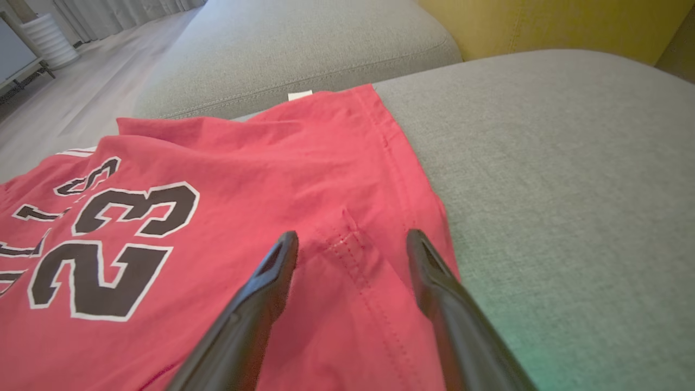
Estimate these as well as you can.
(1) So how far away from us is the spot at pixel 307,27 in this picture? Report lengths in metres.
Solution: 0.429 m
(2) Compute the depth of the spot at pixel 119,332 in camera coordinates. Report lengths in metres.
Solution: 0.115 m
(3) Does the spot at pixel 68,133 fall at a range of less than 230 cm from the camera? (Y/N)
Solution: Y
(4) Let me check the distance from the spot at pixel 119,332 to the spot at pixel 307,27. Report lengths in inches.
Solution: 18.8 in
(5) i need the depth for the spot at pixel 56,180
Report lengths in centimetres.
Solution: 21.4 cm
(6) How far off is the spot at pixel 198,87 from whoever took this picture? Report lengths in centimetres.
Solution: 39.3 cm
